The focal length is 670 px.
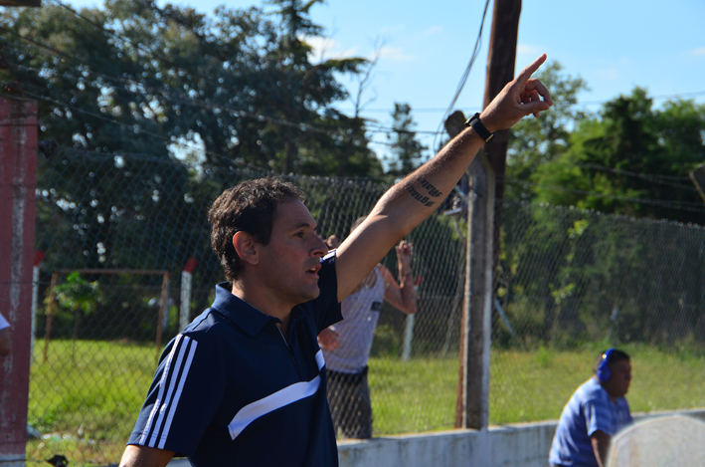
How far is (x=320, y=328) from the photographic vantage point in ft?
7.28

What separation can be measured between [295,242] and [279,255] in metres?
0.06

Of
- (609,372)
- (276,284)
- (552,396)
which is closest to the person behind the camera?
(276,284)

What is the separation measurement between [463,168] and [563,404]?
6034mm

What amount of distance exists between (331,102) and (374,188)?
76.6 ft

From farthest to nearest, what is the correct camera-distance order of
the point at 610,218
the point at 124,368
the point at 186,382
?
1. the point at 124,368
2. the point at 610,218
3. the point at 186,382

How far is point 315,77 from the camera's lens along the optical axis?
91.1ft

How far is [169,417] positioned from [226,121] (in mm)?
24841

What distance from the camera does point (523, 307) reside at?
6.76 meters

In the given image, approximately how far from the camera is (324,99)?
27969 mm

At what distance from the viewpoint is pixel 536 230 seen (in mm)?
6605

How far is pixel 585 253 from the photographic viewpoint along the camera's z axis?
285 inches

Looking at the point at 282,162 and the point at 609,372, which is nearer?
the point at 609,372

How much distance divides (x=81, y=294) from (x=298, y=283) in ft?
29.8

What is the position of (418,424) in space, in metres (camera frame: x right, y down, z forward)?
(0.54, 1.58, 5.50)

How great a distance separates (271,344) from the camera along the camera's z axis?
183 centimetres

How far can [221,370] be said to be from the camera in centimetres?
163

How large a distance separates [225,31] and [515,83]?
28.5 meters

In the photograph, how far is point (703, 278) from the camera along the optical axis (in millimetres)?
8469

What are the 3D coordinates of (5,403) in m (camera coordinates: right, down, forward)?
(-1.87, 0.92, 3.59)

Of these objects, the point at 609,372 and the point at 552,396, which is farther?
the point at 552,396

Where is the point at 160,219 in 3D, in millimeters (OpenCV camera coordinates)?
(-3957, -287, 13727)

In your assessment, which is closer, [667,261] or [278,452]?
[278,452]
